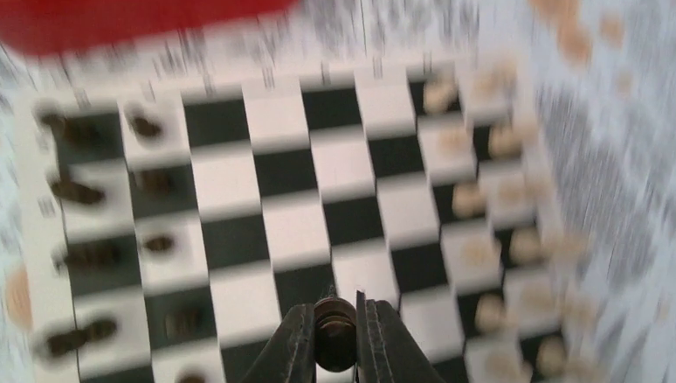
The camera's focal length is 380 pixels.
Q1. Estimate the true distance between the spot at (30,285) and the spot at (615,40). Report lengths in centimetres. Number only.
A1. 43.8

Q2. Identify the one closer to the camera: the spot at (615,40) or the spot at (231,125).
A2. spot at (231,125)

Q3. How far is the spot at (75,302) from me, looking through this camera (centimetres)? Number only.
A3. 20.6

